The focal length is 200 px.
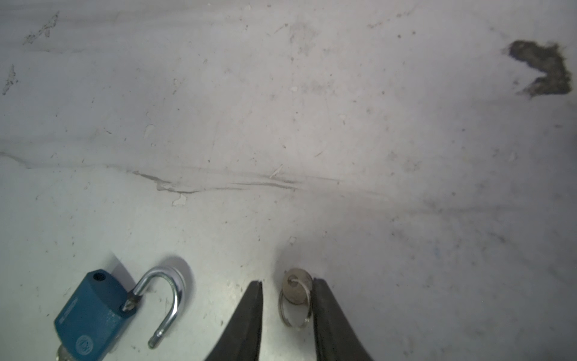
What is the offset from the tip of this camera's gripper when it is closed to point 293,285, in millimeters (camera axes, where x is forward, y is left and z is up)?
(14, -6, -5)

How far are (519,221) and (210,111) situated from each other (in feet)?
0.56

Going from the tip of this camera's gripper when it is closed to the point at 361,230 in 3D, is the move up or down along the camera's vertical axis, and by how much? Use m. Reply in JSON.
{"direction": "up", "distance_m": 0.023}

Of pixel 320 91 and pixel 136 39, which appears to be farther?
pixel 136 39

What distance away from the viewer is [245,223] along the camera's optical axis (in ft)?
0.39

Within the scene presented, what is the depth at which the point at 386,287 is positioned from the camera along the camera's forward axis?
0.10m

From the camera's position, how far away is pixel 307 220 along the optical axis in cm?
11.1

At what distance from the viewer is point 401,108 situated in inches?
4.29

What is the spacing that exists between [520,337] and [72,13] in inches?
14.50

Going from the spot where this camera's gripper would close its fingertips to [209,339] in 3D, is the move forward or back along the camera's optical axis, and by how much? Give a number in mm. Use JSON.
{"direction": "forward", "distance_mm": 20}

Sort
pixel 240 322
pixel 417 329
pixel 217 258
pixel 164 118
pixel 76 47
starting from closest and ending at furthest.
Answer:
pixel 240 322 < pixel 417 329 < pixel 217 258 < pixel 164 118 < pixel 76 47

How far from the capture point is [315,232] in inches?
4.31

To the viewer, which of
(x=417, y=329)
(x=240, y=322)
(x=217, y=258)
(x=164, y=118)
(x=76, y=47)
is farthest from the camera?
(x=76, y=47)

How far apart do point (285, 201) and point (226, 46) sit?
10.8cm

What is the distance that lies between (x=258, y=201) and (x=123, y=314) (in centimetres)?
10.2

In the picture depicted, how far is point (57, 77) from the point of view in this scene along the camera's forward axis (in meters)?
0.17

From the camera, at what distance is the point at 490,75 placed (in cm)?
10.2

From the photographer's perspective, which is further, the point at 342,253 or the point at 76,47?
the point at 76,47

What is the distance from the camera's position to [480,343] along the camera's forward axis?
8.8 cm

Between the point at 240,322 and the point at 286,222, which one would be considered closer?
the point at 240,322

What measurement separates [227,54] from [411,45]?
0.11 meters

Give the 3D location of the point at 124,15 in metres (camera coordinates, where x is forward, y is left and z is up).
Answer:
(0.168, 0.134, 0.124)

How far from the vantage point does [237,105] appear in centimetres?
13.1

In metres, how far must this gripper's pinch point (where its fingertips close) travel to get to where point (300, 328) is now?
0.03

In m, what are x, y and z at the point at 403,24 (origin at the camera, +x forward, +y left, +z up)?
(0.115, -0.068, 0.080)

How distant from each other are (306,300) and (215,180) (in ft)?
0.27

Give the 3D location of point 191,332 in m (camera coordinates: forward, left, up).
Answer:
(0.117, 0.054, -0.086)
